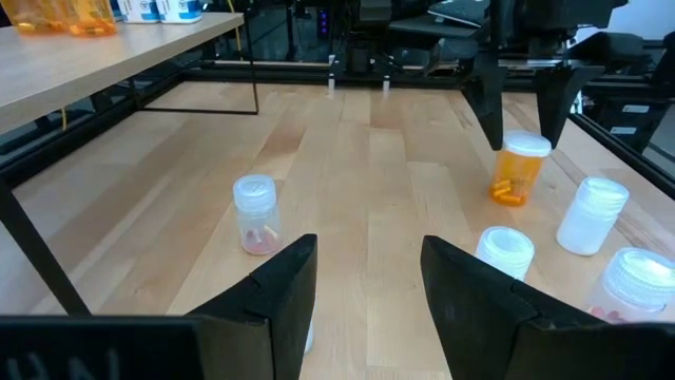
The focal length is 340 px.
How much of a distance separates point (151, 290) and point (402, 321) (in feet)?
0.616

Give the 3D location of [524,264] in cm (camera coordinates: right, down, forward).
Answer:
(11.3, 4.3, 20.7)

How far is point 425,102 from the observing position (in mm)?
617

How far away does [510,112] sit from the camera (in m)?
0.589

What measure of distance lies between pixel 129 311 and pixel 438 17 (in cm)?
104.3

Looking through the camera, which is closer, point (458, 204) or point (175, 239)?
point (175, 239)

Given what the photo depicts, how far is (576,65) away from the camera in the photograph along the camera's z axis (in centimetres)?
31.4

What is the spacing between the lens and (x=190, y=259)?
0.284 m

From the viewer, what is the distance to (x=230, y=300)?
0.213 feet

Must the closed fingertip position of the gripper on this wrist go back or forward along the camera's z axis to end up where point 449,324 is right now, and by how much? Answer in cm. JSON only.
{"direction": "back", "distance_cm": 2.5}

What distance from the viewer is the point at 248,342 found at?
50mm

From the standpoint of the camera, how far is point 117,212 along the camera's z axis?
0.335 metres

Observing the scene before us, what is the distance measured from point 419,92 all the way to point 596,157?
325mm

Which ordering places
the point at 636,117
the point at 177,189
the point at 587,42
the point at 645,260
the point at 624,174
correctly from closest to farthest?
1. the point at 645,260
2. the point at 587,42
3. the point at 177,189
4. the point at 624,174
5. the point at 636,117

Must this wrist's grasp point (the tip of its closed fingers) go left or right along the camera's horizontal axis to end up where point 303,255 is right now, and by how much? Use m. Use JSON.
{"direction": "left", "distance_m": 0.020}

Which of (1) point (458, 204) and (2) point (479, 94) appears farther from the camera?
(1) point (458, 204)

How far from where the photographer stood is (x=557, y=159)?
0.443 m

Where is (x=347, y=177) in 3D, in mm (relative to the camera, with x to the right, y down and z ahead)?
(8, -18, 397)

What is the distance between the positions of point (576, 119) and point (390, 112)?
309 millimetres

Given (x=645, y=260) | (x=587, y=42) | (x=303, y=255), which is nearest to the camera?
(x=303, y=255)

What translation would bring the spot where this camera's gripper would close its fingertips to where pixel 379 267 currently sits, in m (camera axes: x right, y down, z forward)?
(0.022, 0.042, 0.171)

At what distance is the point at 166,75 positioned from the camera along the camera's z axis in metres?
0.668

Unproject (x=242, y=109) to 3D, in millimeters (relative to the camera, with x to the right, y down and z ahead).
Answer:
(-166, -142, 576)

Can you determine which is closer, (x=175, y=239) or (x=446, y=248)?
(x=446, y=248)

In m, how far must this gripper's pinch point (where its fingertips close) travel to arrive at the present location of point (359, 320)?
0.147

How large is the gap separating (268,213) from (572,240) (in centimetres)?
25.9

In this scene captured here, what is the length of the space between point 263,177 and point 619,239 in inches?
12.93
